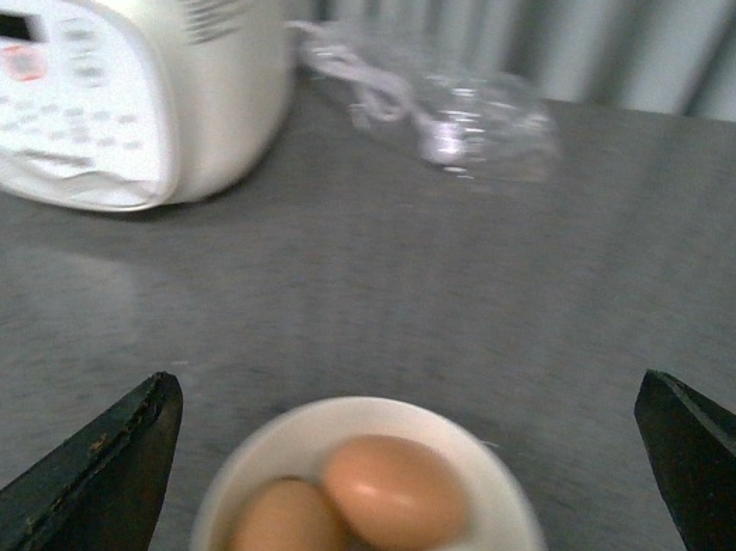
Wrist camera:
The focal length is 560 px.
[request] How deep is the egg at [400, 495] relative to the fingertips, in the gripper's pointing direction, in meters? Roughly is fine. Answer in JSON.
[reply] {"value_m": 0.06}
